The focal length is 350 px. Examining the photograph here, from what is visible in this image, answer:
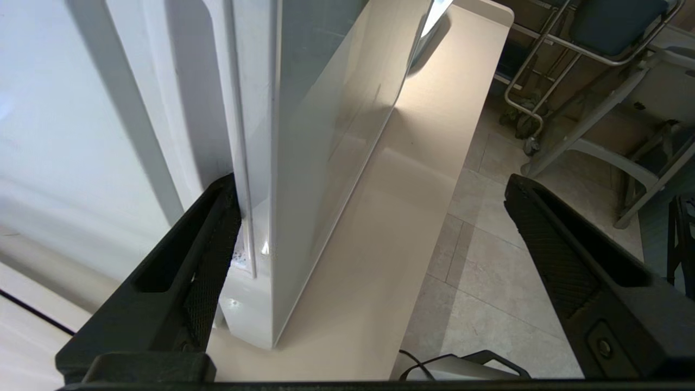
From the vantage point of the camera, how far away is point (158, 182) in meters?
0.133

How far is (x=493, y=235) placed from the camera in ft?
5.228

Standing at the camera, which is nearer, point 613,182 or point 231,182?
point 231,182

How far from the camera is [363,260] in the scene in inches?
15.03

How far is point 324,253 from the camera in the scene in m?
0.379

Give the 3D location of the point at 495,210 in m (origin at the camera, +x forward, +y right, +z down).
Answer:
(1.669, 0.704, 0.049)

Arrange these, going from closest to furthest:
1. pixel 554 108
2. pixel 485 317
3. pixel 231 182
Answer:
pixel 231 182 < pixel 485 317 < pixel 554 108

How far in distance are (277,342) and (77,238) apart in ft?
0.577

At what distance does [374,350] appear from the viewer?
0.329 meters

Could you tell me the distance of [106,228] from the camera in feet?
0.670

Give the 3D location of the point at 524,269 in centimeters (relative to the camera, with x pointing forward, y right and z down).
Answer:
(153.9, 78.0, 30.6)

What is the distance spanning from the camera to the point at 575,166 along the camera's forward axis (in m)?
1.881

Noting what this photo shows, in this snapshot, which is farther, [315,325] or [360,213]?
[360,213]

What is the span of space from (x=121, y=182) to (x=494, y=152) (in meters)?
1.948

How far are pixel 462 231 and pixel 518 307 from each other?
37.7 cm

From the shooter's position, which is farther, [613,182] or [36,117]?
[613,182]

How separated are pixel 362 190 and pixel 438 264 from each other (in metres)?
1.104

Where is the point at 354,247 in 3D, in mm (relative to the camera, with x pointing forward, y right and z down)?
(389, 8, 53)

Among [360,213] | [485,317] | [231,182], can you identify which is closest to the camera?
[231,182]

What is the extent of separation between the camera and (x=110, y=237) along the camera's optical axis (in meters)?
0.214

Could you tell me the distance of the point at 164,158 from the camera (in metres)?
0.121

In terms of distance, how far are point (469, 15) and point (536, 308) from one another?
1211 millimetres

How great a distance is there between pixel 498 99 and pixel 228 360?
7.088 feet
